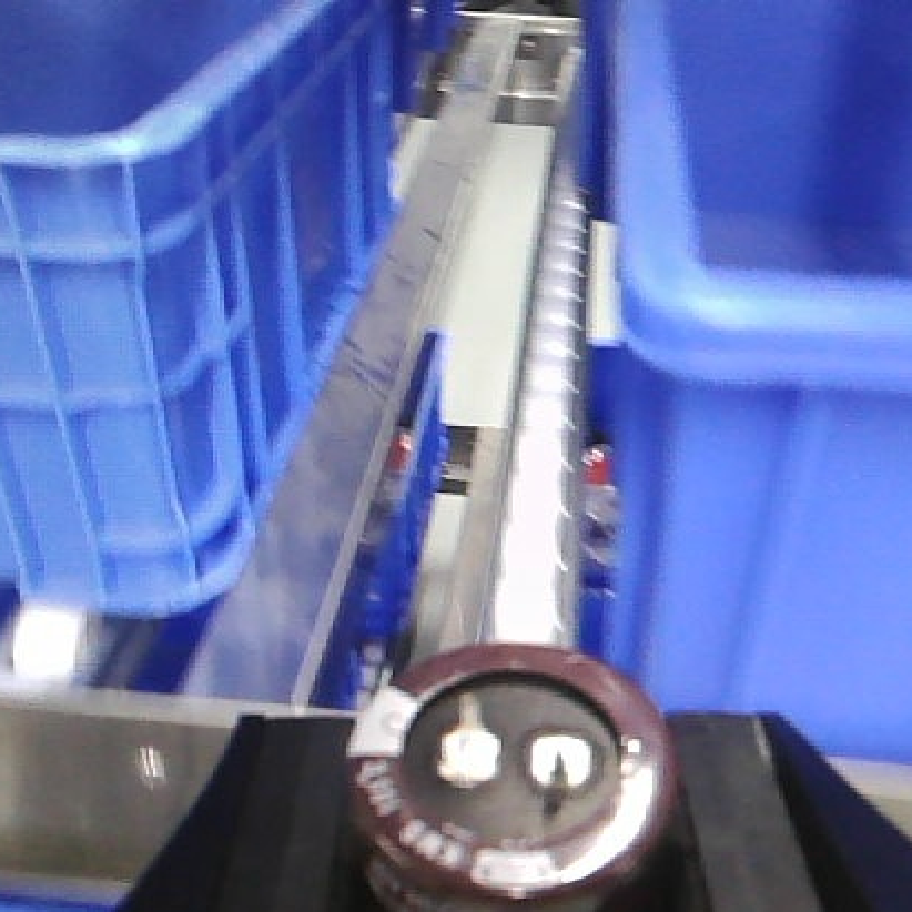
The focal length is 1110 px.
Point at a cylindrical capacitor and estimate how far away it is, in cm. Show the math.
Position in the image: (511, 766)
Opposite edges: (367, 855), (653, 855)
Apparent size = 653 - 367 = 286 px
Actual size ≈ 2.2 cm
Depth = focal length * actual size / apparent size = 1110 * 2.2 / 286 = 8.5 cm
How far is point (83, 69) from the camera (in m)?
0.71
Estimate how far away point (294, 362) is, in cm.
46.4
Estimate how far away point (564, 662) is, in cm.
10.4
